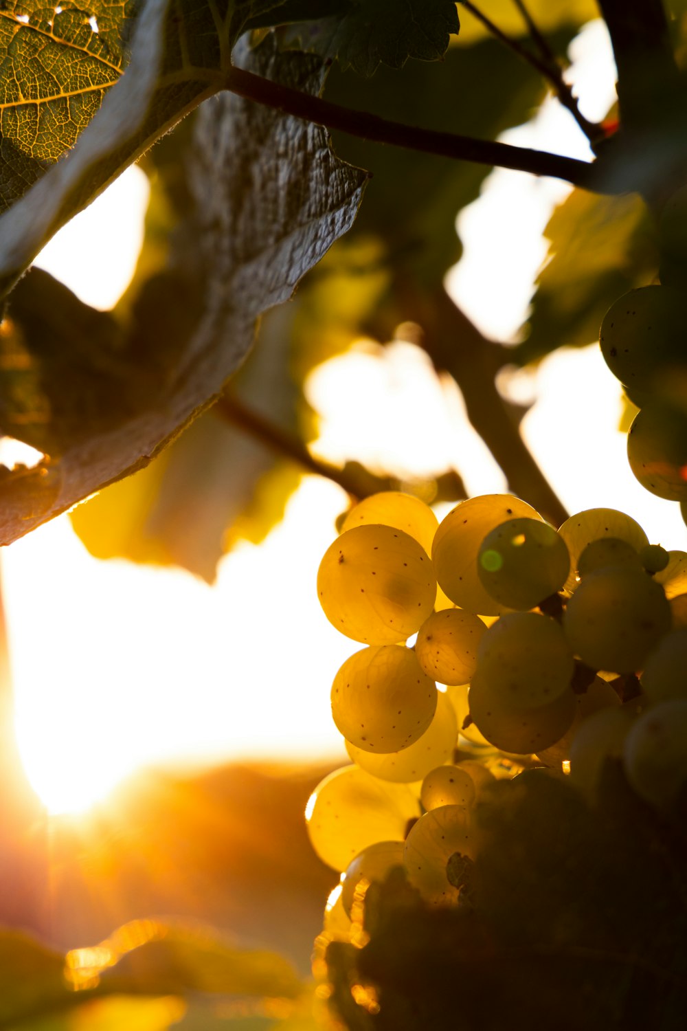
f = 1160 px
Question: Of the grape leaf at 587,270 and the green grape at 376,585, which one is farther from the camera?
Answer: The grape leaf.

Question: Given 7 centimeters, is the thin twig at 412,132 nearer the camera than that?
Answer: No.

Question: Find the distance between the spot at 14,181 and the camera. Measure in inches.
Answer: 5.8 inches.

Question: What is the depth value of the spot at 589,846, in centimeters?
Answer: 10.6 centimeters.

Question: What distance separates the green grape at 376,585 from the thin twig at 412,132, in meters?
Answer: 0.052 meters.

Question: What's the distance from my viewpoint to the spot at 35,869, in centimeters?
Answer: 30.3 centimeters.

